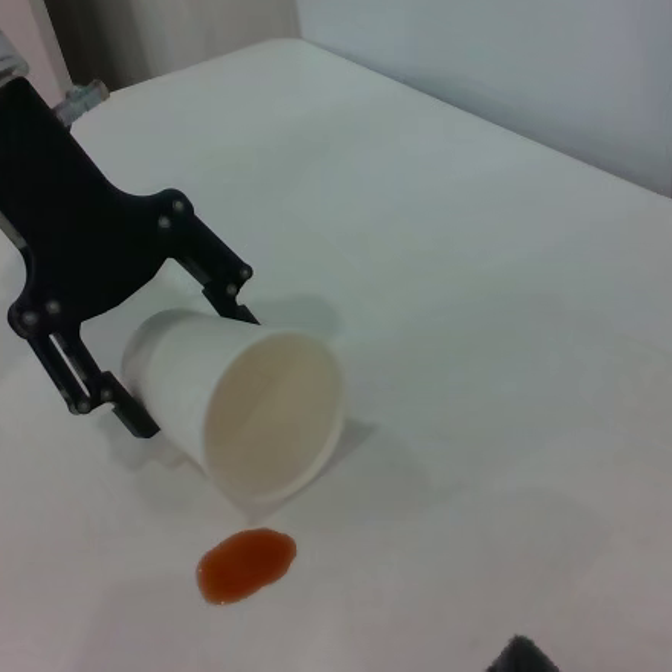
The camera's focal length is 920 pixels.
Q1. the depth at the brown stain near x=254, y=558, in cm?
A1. About 36.1 cm.

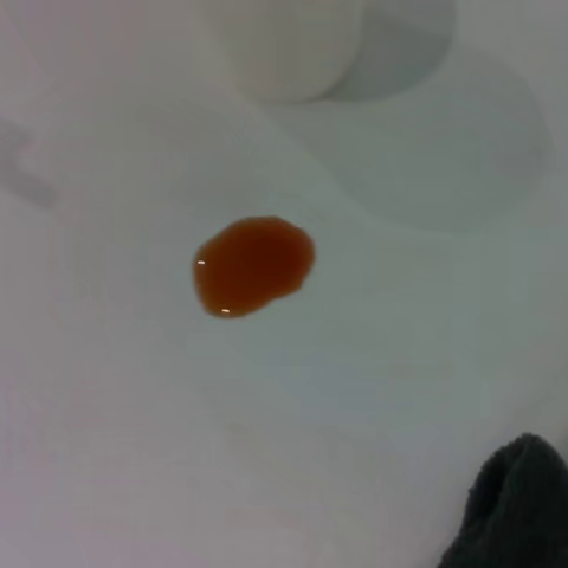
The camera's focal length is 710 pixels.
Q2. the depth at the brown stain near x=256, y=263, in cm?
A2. About 23.4 cm.

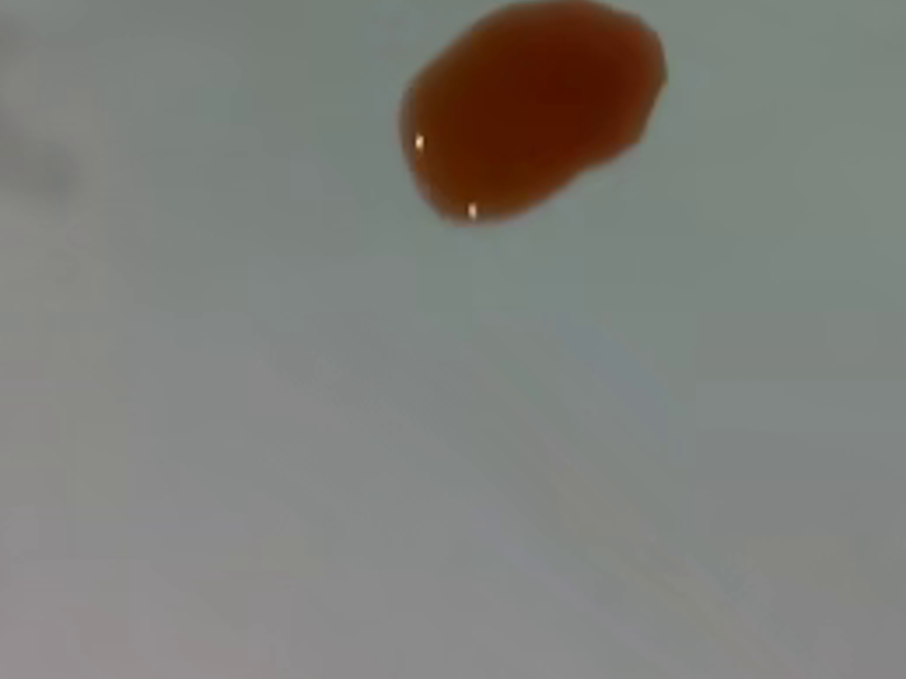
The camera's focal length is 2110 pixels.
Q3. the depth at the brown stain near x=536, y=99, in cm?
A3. About 30.7 cm.

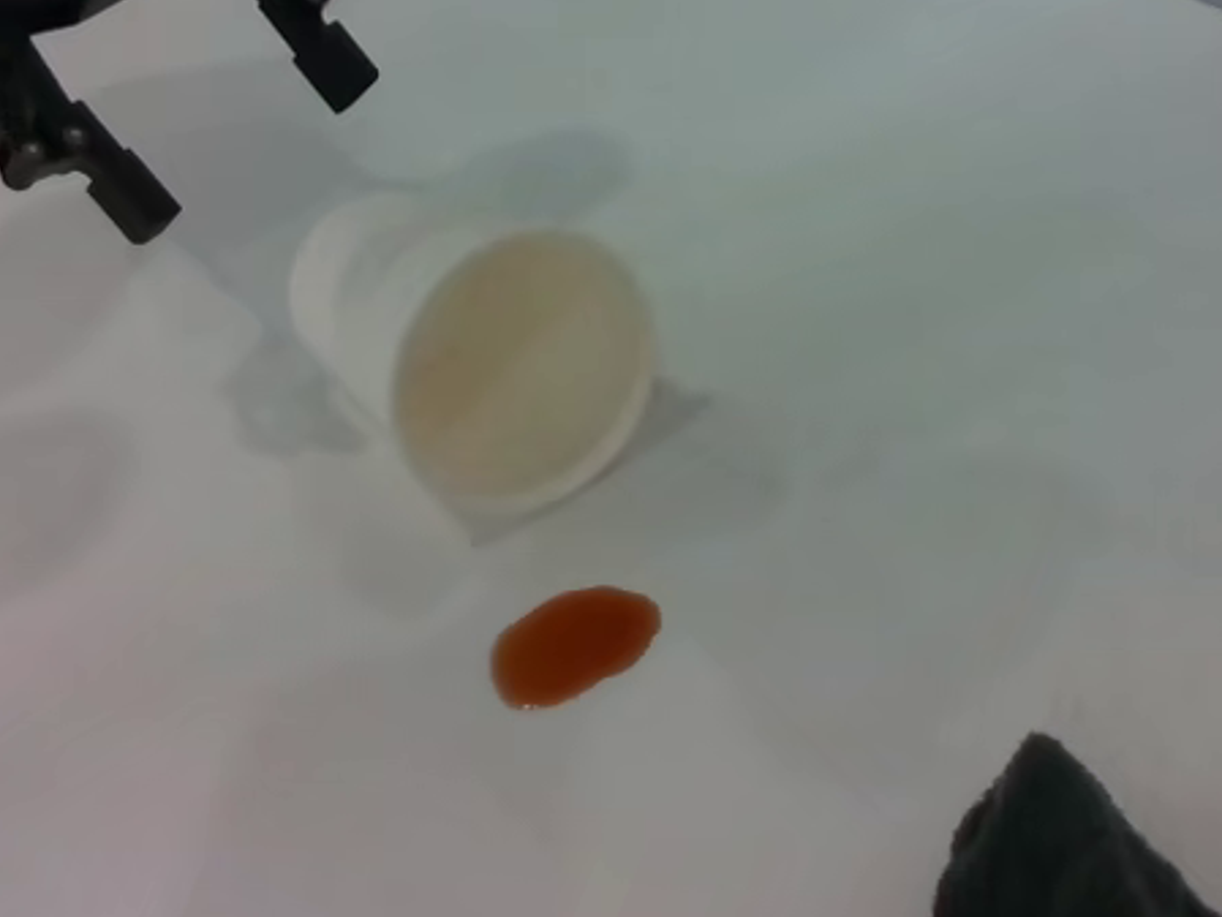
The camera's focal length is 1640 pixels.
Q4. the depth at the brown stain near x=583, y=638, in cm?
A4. About 37.4 cm.

